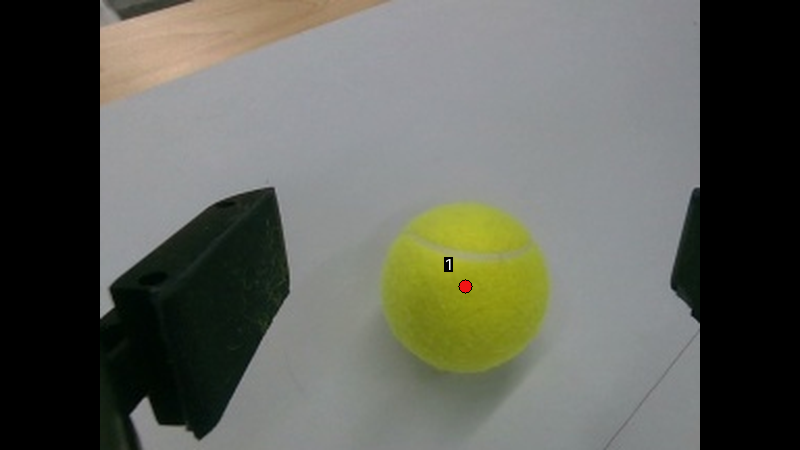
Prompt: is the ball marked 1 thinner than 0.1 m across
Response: Yes.

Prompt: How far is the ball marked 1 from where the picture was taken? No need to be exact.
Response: 0.15 m.

